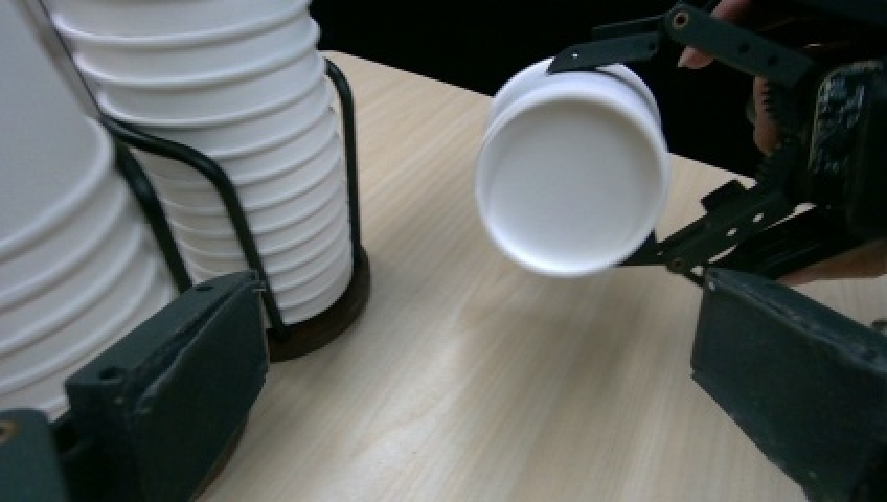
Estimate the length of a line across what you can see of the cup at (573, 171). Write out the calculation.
Actual size ≈ 6.9 cm
Edges: (478, 161), (665, 181)
Size in pixels = √((665 − 478)² + (181 − 161)²) = 188 px
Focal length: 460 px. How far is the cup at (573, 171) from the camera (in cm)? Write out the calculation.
Distance from the camera = focal length × actual size / size in pixels = 460 × 6.9 / 188 = 16.9 cm
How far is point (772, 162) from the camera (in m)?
0.17
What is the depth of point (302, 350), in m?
0.24
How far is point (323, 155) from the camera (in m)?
0.20
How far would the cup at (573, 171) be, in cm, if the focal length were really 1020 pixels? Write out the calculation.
Distance from the camera = focal length × actual size / size in pixels = 1020 × 6.9 / 188 = 37.4 cm
